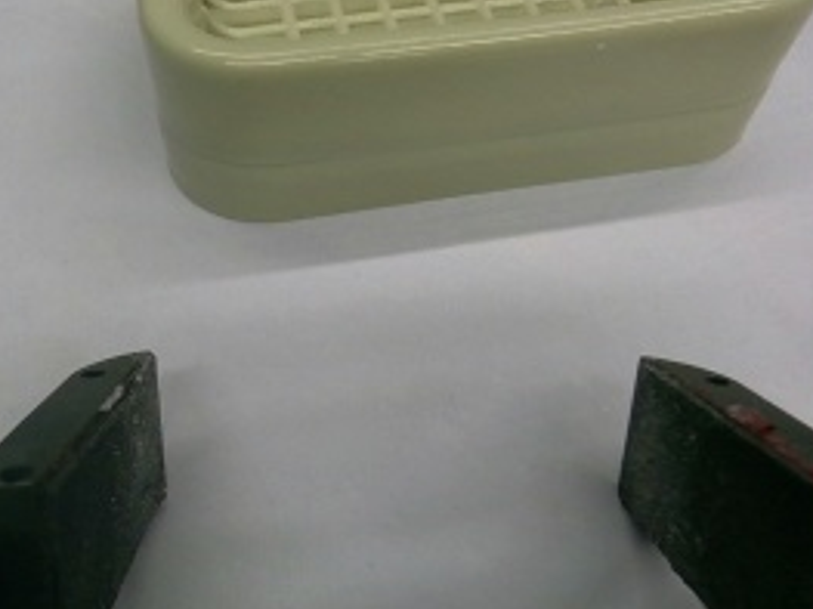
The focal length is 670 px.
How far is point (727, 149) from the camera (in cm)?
13.6
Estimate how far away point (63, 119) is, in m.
0.14
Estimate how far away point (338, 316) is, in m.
0.12
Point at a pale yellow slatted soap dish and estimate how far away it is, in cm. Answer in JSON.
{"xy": [353, 100], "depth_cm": 10.9}
